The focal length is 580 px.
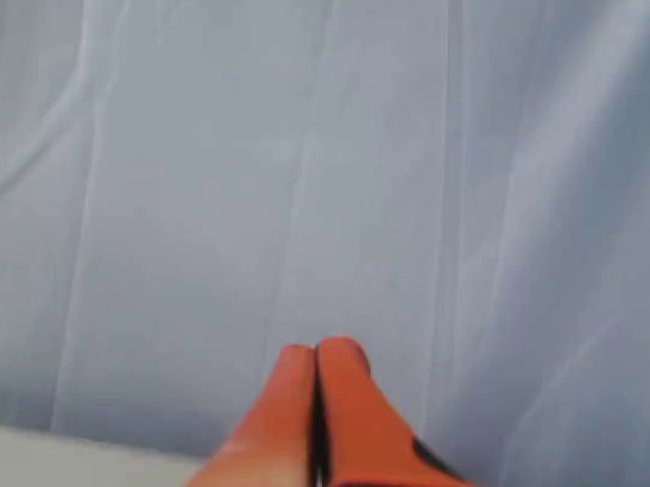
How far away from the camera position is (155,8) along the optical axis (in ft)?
2.219

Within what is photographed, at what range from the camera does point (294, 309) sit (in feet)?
2.438

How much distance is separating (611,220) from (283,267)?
16.18 inches

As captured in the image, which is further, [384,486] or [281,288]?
[281,288]

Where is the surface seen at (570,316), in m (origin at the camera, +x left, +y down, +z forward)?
(-0.313, 0.093, 0.761)

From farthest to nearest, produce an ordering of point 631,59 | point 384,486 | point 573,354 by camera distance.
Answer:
point 573,354, point 631,59, point 384,486

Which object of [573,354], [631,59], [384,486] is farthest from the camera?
[573,354]

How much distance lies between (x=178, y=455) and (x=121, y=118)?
1.321 ft

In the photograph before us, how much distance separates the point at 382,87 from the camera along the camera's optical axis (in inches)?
27.65

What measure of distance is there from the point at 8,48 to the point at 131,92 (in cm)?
14.5

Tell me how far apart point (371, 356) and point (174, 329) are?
0.252 m

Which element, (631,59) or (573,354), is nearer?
(631,59)

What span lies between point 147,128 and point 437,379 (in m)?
0.481

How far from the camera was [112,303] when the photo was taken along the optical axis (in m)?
0.722

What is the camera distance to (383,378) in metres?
0.762

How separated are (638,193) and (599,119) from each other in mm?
110

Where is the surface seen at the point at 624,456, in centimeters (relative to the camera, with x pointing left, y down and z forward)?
(-40.2, 28.7, 81.0)

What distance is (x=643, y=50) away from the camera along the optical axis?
67.6 cm

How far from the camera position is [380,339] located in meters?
0.754

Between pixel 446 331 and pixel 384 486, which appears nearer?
pixel 384 486

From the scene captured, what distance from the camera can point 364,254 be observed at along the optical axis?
2.420 feet

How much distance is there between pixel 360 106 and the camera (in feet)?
2.314

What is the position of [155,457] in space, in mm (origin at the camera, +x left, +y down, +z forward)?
(194, 245, 676)
